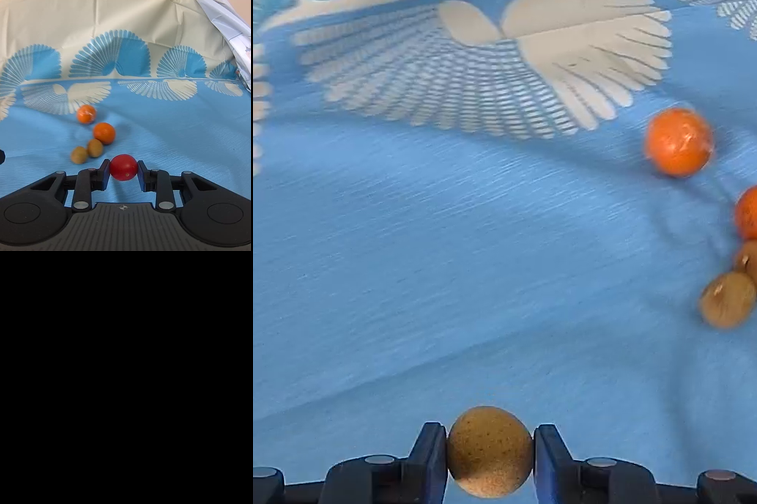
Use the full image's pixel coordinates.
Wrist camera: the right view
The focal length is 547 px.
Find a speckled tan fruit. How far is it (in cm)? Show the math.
Pixel: (490, 451)
Edge pixels: (490, 406), (490, 498)
Apparent span = 498 − 406 = 92 px
Physical span ≈ 2.5 cm
Depth = focal length × physical span ÷ apparent span = 547 × 2.5 ÷ 92 = 14.9 cm
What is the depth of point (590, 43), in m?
0.339
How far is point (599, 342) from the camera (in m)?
0.246
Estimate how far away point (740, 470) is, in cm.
21.3
